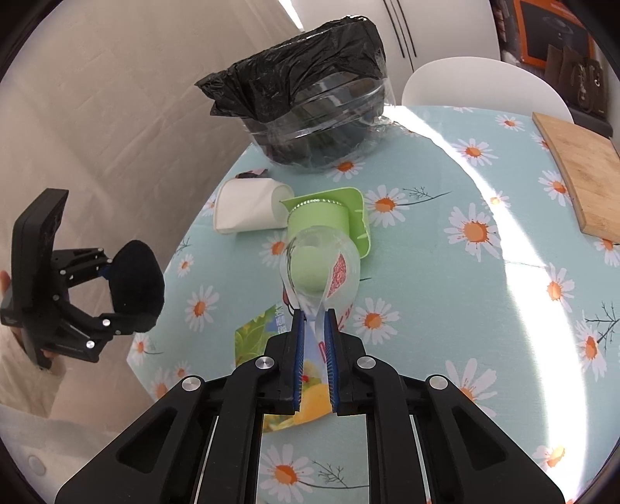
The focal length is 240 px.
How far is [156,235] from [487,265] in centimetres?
66.8

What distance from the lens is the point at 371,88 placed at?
224mm

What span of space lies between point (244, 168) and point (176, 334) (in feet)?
1.066

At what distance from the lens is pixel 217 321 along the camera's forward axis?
0.263 m

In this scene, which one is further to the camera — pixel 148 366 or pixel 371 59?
pixel 148 366

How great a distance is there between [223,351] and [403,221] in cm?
23.9

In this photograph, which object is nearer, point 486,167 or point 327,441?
point 327,441

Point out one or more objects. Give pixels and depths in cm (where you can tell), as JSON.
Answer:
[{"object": "desk", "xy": [446, 310], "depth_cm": 17.0}, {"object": "clear plastic cup", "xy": [320, 268]}]

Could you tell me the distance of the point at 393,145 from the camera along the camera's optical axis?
0.300 metres

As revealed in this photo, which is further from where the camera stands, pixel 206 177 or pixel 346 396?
pixel 206 177

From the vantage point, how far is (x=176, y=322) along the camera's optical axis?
0.293 m

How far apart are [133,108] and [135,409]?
84.2cm

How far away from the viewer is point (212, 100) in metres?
0.581

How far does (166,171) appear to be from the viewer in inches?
20.56

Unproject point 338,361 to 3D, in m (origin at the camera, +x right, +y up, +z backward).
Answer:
(0.011, -0.037, -0.078)

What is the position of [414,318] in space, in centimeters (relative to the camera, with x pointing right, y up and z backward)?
(8.7, -5.0, -18.0)

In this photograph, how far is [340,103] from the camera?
0.226 meters

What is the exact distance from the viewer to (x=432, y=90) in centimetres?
34.4
